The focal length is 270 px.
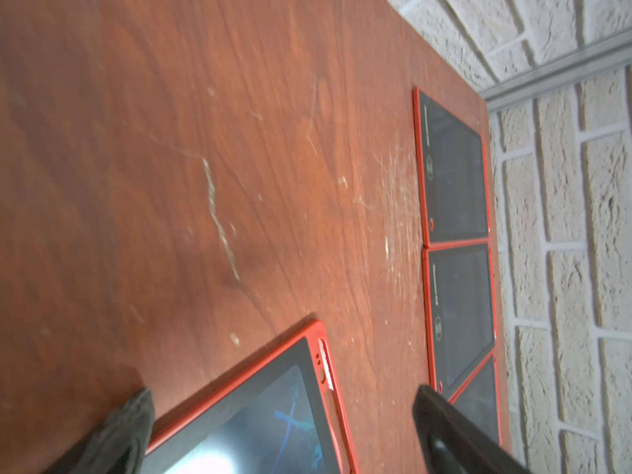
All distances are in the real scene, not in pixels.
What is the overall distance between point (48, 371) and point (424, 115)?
0.31 metres

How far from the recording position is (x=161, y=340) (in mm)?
91

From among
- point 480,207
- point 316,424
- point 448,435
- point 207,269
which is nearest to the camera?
point 448,435

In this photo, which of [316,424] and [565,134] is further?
[565,134]

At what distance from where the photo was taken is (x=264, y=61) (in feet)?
0.45

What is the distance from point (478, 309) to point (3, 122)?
433mm

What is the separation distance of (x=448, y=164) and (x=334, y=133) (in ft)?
0.63

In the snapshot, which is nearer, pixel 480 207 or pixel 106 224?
pixel 106 224

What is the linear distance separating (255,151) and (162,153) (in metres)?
0.04

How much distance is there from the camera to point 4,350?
6.2 cm

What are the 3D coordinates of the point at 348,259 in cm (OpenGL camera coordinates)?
(2.1, -1.4, -17.8)

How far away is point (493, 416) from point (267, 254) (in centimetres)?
44.7

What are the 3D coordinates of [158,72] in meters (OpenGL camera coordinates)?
(-0.061, 0.059, -0.097)

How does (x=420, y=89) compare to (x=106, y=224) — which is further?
(x=420, y=89)

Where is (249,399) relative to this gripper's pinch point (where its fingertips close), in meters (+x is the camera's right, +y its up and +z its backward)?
(-0.019, -0.016, -0.022)

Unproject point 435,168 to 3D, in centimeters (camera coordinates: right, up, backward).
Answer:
(12.0, 6.4, -28.8)

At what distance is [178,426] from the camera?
93 millimetres

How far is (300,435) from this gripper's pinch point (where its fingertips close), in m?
0.06

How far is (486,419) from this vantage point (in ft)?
1.21

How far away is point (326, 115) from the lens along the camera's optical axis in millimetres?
170

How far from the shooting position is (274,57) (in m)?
0.14

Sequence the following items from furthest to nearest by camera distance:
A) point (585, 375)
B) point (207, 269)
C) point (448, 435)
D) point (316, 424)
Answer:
point (585, 375), point (316, 424), point (207, 269), point (448, 435)

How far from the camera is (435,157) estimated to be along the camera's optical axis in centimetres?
29.0

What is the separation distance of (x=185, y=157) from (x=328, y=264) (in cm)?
9.7

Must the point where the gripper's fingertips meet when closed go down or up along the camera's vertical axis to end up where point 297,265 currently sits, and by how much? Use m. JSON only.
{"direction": "up", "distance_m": 0.038}

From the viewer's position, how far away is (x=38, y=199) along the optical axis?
6.9 cm

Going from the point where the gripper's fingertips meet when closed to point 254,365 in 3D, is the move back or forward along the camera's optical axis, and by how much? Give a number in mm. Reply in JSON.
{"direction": "forward", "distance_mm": 25}
